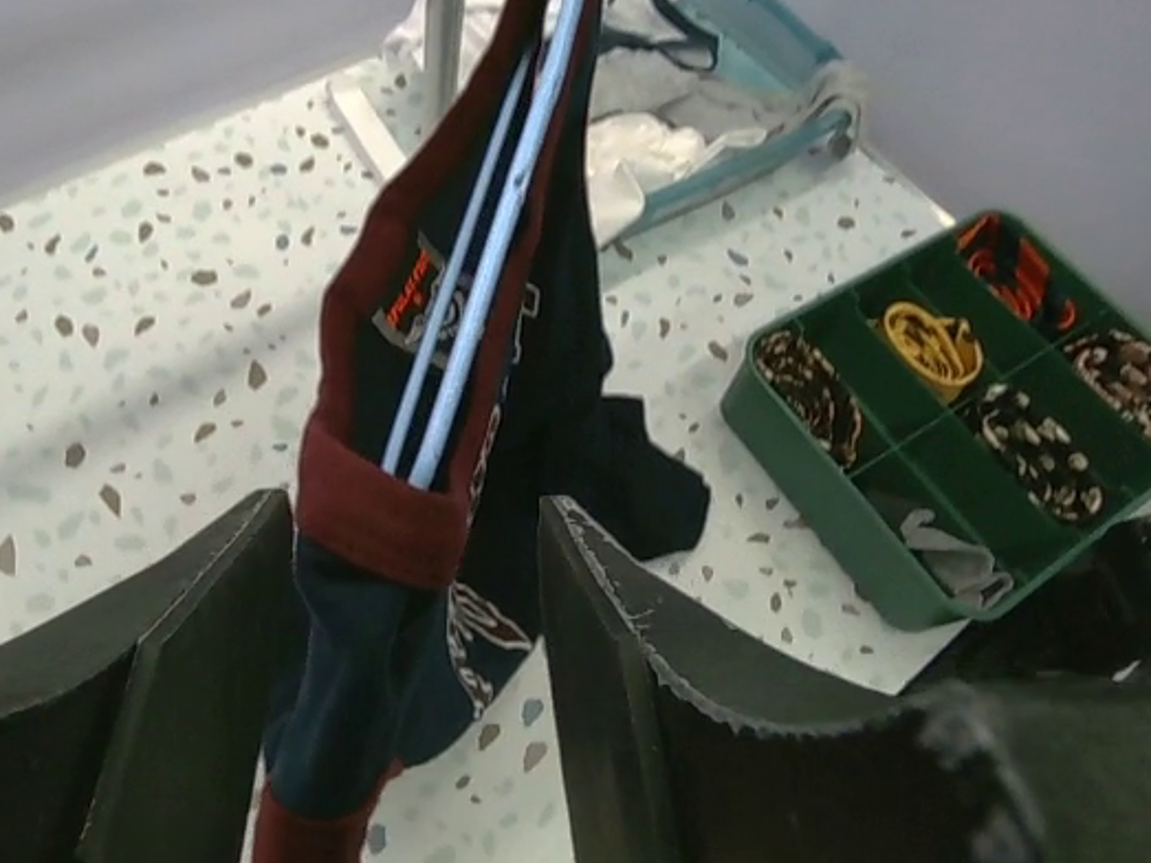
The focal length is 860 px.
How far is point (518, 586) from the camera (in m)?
0.538
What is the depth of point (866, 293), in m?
0.665
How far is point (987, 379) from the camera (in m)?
0.639
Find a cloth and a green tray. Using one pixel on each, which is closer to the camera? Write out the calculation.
Cloth: at (419, 617), depth: about 15.9 cm
Green tray: at (918, 454), depth: about 63.0 cm
Comparison: 15.9 < 63.0
Answer: cloth
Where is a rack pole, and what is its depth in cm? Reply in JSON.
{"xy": [443, 14], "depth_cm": 52.5}
